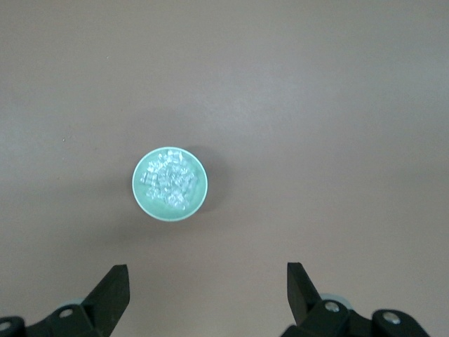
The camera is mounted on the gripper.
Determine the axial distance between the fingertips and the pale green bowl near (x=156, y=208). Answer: Around 0.341m forward.
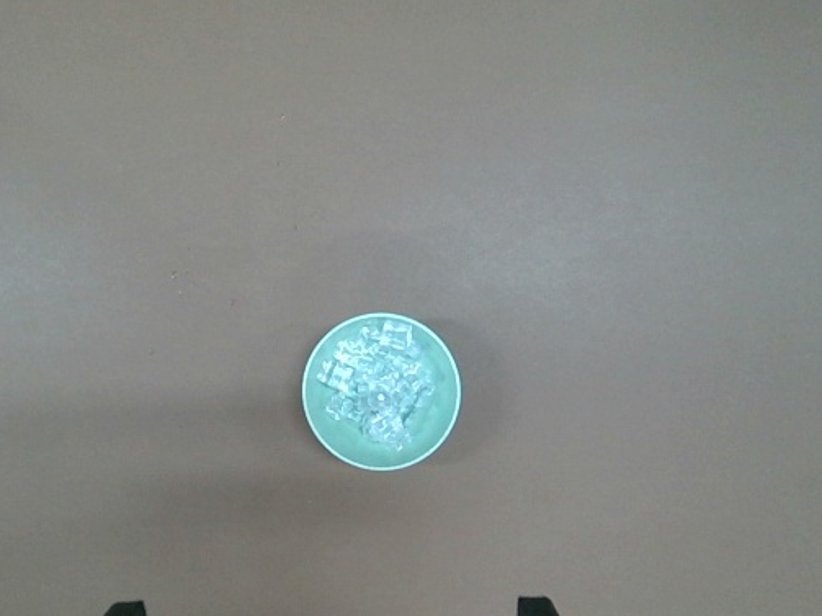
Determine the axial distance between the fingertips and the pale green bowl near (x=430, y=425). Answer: Around 0.392m forward.
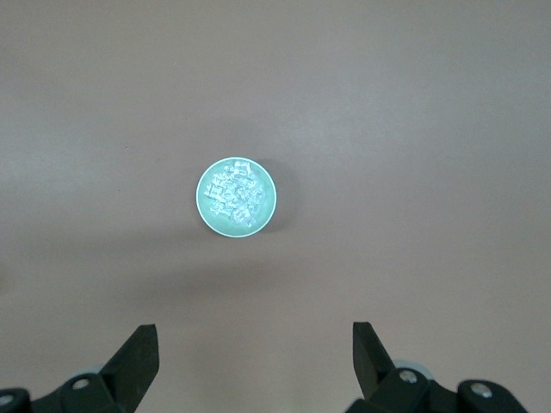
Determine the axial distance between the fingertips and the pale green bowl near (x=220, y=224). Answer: Around 0.418m forward.
